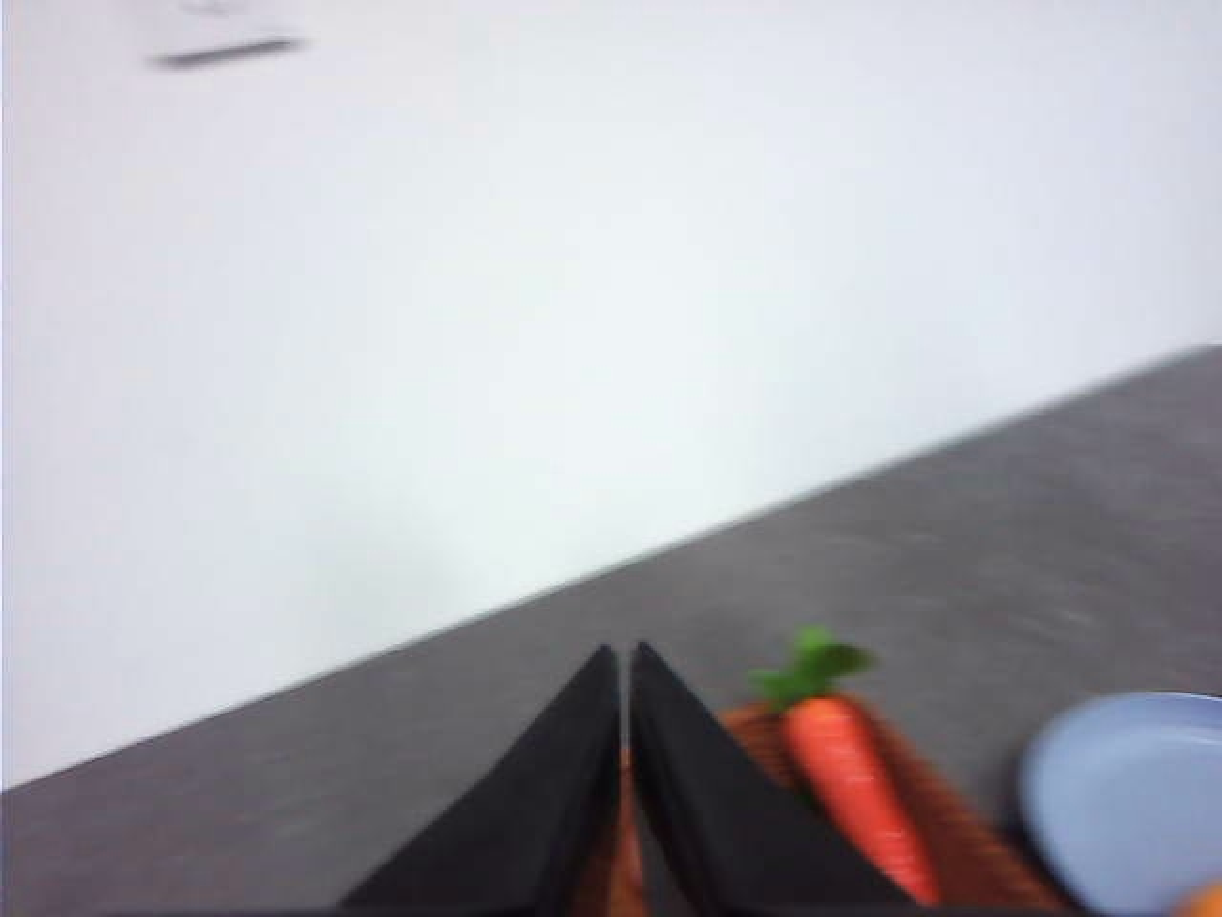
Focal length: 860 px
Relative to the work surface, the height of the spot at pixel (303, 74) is 46.2 cm.
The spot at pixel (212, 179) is 40.7 cm above the work surface.
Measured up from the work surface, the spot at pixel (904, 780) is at 6.0 cm.
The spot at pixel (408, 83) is 44.6 cm above the work surface.
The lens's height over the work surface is 44.9 cm.
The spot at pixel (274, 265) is 34.3 cm above the work surface.
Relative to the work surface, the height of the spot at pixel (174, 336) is 31.0 cm.
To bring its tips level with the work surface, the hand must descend 37.0 cm.
